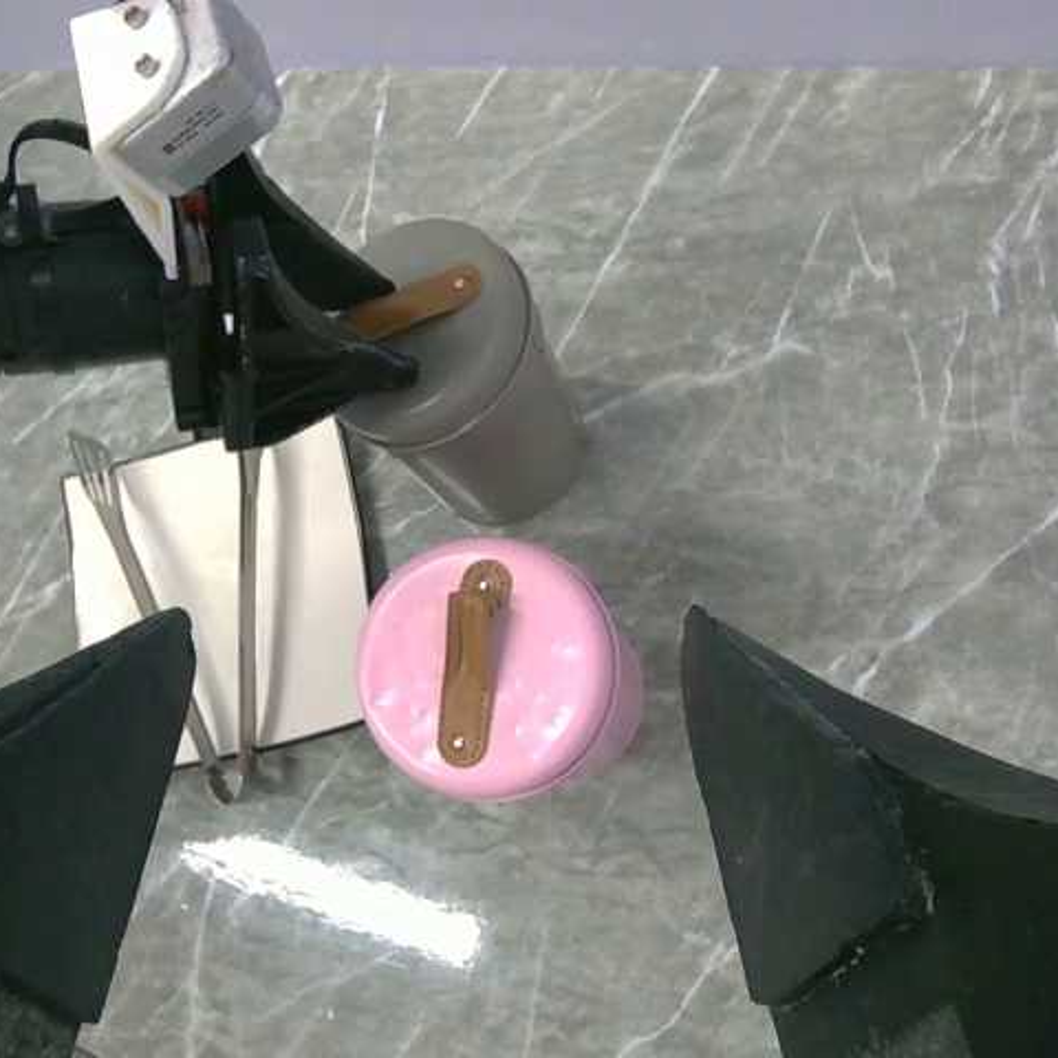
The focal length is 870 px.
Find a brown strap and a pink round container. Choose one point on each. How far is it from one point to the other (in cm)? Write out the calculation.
Brown strap: pixel (468, 688), depth ~ 34.2 cm
Pink round container: pixel (565, 717), depth ~ 33.5 cm
Gap in the image plane ~ 3.9 cm
Depth gap = 34.2 - 33.5 = 0.7 cm
Distance = sqrt(gap in the image plane**2 + depth gap**2) = sqrt(3.9**2 + 0.7**2) = 4.0 cm
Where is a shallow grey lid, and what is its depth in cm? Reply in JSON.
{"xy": [468, 351], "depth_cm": 37.6}
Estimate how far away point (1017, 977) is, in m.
0.061
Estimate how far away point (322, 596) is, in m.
0.540
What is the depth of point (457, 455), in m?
0.414
